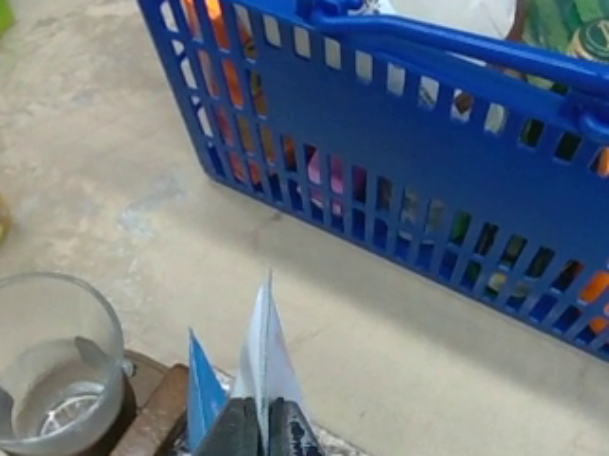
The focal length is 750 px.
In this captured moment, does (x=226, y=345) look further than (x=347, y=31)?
Yes

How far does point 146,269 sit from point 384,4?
0.241m

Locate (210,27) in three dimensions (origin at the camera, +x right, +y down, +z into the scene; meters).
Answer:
(-0.047, -0.099, 0.387)

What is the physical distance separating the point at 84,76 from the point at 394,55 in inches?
13.64

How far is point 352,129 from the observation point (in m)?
0.395

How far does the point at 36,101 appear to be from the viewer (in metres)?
0.578

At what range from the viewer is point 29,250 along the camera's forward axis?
50.0cm

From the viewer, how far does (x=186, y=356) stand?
0.456 metres

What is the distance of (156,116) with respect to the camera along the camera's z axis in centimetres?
56.9

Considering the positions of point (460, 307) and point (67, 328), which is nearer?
point (67, 328)

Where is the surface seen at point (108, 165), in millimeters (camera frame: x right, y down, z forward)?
(-142, -44, 542)

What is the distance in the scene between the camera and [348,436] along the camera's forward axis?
1.400 feet

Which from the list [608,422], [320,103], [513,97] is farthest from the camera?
[608,422]

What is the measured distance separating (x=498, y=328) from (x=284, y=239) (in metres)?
0.151

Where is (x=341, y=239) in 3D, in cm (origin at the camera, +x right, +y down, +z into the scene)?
(2.4, 0.9, 50.5)

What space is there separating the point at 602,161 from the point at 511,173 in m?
0.041

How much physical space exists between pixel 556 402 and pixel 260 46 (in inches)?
10.43

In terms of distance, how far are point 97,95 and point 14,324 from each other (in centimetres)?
27.9

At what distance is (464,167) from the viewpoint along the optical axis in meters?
0.373

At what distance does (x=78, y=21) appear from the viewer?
62.9cm

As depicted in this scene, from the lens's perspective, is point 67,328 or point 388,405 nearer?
point 67,328

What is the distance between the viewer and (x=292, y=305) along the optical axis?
1.563 feet

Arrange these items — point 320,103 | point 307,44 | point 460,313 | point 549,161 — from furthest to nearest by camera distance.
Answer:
point 460,313 → point 320,103 → point 307,44 → point 549,161
